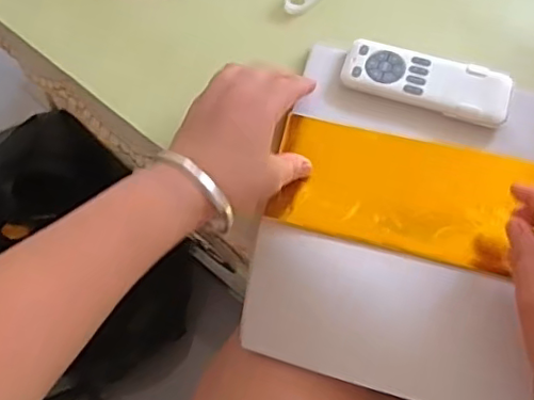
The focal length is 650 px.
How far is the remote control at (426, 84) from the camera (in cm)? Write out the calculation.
Opposite edges: (345, 56), (509, 105)
Physical span across the view: about 13.3 cm
Span in pixels = sqrt((509 - 345)^2 + (105 - 56)^2) = 171 px
Depth = focal length * physical span / span in pixels = 650 * 13.3 / 171 = 50.6 cm
